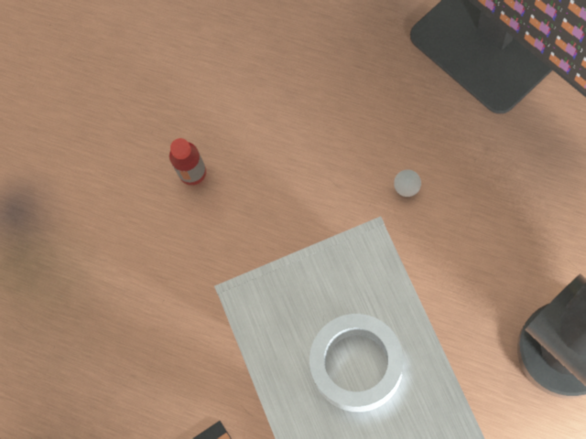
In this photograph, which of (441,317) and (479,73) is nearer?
(441,317)

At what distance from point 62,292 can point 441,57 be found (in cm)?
72.9

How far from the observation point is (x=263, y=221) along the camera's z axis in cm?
154.5

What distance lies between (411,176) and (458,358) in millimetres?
288

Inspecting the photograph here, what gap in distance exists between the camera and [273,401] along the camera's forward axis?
1177 millimetres

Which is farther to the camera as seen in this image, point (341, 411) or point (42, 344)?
point (42, 344)

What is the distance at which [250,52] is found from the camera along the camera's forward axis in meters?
1.64

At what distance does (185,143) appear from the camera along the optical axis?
4.856ft

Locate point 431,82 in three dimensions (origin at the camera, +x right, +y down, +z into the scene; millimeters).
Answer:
(230, -227, 1596)

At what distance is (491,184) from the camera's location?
1.53 meters

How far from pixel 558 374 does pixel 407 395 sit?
340 millimetres

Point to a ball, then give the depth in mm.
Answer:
(407, 183), 1501 mm

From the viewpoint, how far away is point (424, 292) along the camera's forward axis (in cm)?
148.9

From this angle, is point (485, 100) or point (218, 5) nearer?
point (485, 100)

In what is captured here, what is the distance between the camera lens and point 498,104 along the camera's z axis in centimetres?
156.4

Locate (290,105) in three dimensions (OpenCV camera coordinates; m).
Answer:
(-0.004, -0.190, 1.604)

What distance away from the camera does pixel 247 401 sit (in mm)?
1459

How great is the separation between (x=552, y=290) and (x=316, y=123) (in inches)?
18.25
